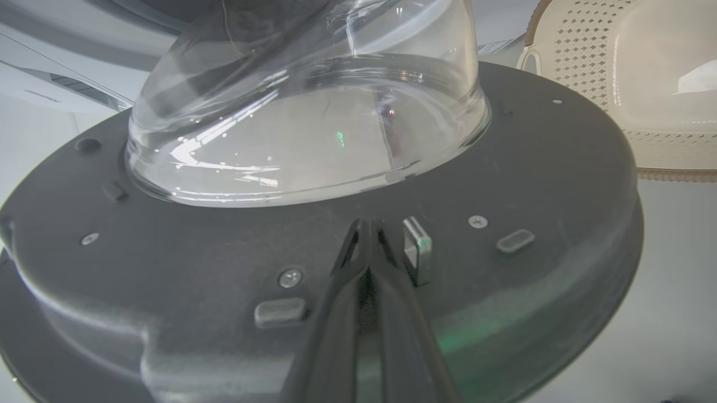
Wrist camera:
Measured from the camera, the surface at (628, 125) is 13.1 inches away.
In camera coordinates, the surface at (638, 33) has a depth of 11.6 inches.
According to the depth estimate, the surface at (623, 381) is 17.0 inches from the camera.
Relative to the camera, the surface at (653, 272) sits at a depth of 15.0 inches.
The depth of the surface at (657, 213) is 14.6 inches.
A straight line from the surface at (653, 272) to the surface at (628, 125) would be 8.6 inches long.
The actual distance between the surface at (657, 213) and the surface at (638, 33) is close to 9.4 inches.
